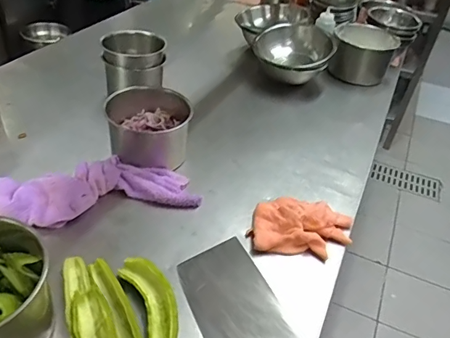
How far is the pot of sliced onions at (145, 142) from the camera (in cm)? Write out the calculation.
Endpoints: (104, 112), (192, 112)
Real size ≈ 18.8 cm
Size in pixels = 192 - 104 = 88 px
Focal length ≈ 430 px
Distance = focal length · real size / size in pixels = 430 · 18.8 / 88 = 91.9 cm
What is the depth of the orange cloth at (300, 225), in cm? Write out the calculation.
Endpoints: (251, 225), (351, 240)
Real size ≈ 18.4 cm
Size in pixels = √((351 - 251)² + (240 - 225)²) = 101 px
Distance = focal length · real size / size in pixels = 430 · 18.4 / 101 = 78.3 cm
